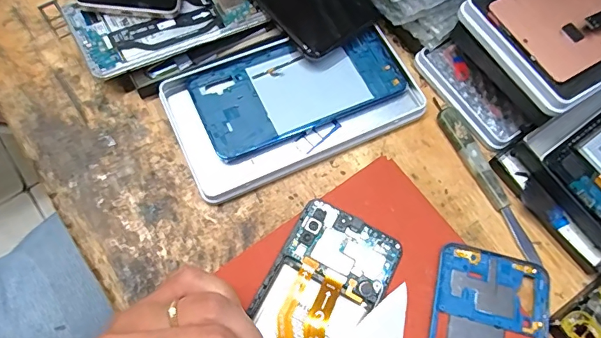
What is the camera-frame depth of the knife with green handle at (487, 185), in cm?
32.6
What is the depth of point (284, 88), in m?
0.34
